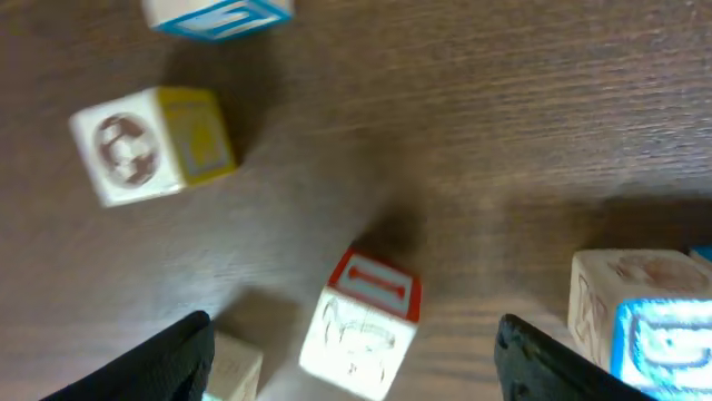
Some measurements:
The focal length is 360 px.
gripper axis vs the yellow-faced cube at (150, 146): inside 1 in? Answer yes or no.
no
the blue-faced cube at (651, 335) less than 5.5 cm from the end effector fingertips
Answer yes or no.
no
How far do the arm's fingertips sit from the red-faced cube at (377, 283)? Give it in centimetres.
2.3 cm
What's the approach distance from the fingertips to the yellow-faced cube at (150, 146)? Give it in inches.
1.1 in
